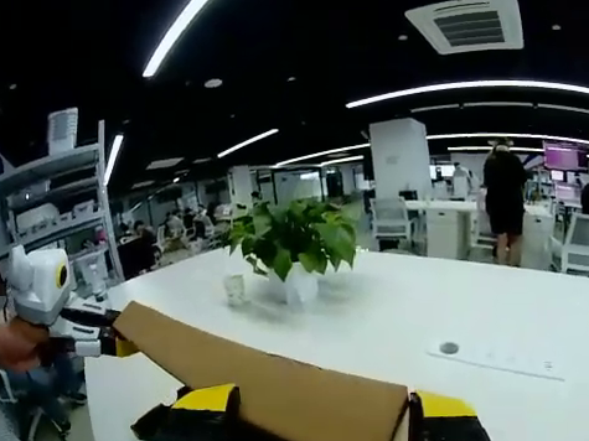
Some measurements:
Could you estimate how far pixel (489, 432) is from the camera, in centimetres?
Close to 18.2 centimetres.
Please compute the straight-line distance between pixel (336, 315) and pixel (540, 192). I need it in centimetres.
The distance is about 549.8 centimetres.
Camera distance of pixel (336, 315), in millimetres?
Somewhere near 618 millimetres.
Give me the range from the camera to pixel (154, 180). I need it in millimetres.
Maybe 5812 millimetres.
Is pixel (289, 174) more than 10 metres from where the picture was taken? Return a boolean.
false
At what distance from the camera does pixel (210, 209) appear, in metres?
Somewhere near 6.113 metres.
